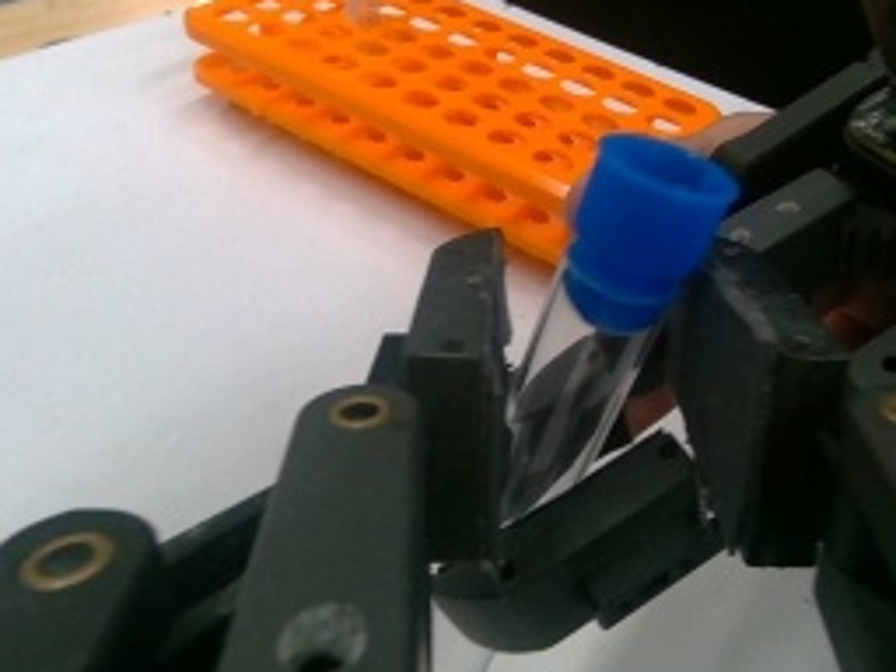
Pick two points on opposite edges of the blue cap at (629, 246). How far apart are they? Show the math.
True span ≈ 2.6 cm
Opposite edges: (592, 321), (678, 149)
Apparent span = √((678 - 592)² + (321 - 149)²) = 192 px
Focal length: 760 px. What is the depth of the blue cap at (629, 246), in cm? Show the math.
Depth = focal length × true span / apparent span = 760 × 2.6 / 192 = 10.3 cm
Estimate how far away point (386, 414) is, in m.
0.073
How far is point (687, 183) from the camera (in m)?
0.101
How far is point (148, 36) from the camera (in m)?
0.430
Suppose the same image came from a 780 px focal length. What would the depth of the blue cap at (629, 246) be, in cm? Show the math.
Depth = focal length × true span / apparent span = 780 × 2.6 / 192 = 10.6 cm
